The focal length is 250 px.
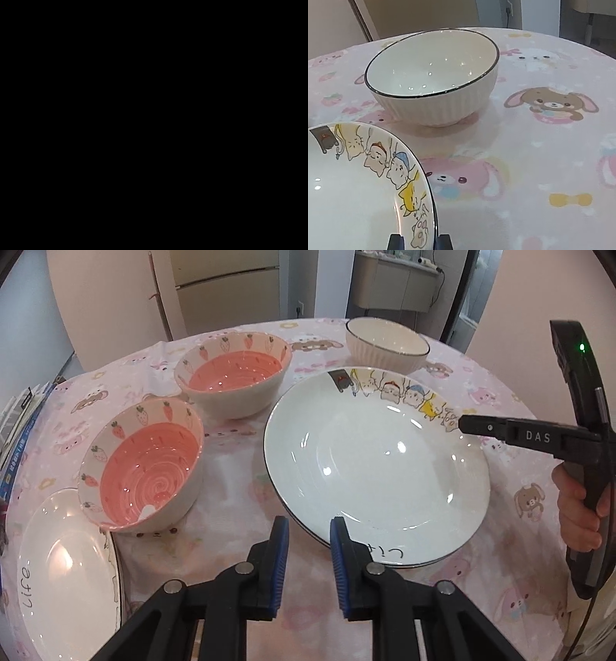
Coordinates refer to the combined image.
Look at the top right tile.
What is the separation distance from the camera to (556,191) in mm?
173

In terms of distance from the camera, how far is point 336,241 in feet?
0.492

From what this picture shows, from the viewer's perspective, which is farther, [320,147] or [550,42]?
[550,42]

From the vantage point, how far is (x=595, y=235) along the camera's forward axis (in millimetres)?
145

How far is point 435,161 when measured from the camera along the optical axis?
20.3cm

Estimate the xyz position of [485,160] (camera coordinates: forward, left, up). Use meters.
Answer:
(0.199, -0.019, -0.028)

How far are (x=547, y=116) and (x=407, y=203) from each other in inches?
6.01

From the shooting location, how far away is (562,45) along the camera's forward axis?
32.5cm

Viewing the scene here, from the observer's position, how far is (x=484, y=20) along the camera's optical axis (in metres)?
1.705

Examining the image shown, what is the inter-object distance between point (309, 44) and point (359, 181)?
73.12 inches

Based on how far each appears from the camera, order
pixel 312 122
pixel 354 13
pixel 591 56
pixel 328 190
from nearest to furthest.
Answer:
pixel 328 190 < pixel 312 122 < pixel 591 56 < pixel 354 13

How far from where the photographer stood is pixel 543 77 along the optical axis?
27.3 cm

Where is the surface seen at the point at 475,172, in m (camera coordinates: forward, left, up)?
(0.192, -0.011, -0.037)

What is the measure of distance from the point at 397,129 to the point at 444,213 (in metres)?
0.101

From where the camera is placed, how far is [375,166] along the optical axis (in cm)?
17.8

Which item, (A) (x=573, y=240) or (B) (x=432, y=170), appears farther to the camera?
(B) (x=432, y=170)

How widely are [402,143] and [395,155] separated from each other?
0.012 meters
